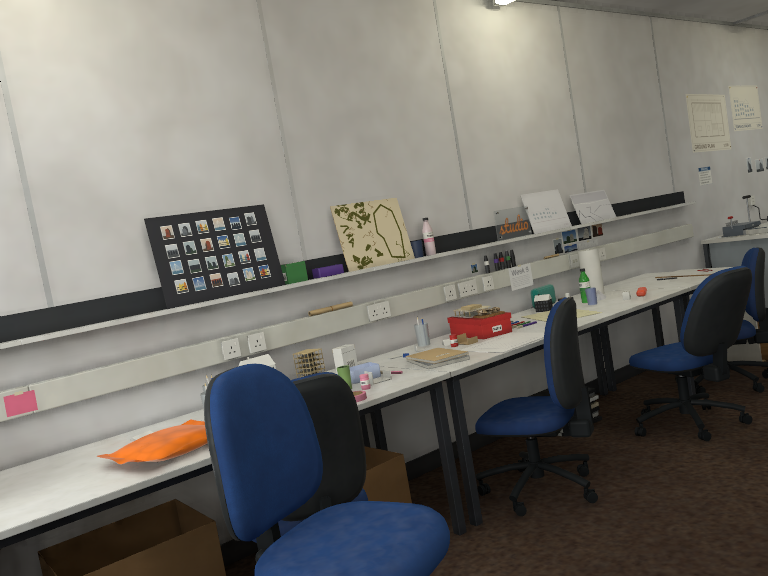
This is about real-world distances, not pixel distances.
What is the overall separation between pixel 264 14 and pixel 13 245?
1626 millimetres

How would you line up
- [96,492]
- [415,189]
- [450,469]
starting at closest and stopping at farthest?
[96,492], [450,469], [415,189]

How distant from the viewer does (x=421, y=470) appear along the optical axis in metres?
3.83

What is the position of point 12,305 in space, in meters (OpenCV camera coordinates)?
(-1.440, 0.068, 2.633)

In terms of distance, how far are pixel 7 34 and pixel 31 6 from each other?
0.520ft

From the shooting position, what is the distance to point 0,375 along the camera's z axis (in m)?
2.60

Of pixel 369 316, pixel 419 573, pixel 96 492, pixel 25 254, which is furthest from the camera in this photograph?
pixel 369 316

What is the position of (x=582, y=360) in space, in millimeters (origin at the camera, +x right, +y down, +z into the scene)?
(1395, 509, 4773)

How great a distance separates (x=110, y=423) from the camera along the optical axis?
2834 millimetres

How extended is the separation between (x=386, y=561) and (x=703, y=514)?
71.54 inches

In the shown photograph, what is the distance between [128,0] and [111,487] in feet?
6.78

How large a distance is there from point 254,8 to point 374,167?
1001 millimetres

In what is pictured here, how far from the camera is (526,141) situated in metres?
4.51

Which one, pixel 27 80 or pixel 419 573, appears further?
pixel 27 80

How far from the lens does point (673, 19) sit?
5.72 m

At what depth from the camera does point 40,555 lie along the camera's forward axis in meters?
2.55

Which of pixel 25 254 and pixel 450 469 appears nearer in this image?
pixel 25 254

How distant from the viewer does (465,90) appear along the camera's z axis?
4.19 m

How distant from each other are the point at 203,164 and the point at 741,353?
13.247 feet

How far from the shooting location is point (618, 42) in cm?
521.3

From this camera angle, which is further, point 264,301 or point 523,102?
point 523,102

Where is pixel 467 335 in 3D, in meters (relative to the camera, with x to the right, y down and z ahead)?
(0.459, 0.261, 3.738)

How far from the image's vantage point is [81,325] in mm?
2779
